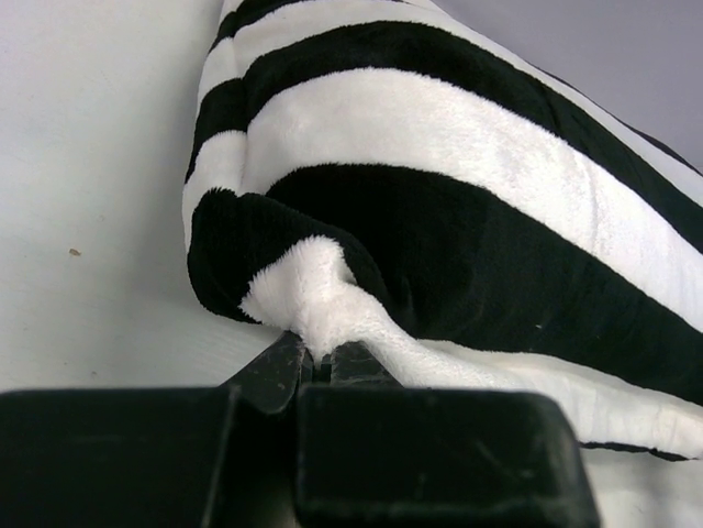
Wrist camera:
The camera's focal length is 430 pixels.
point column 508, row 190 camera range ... 0.186 meters
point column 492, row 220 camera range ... 0.178 meters
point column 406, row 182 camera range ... 0.171 meters
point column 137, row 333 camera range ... 0.272 meters
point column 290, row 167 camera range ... 0.181 meters
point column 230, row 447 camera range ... 0.045 meters
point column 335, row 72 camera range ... 0.197 meters
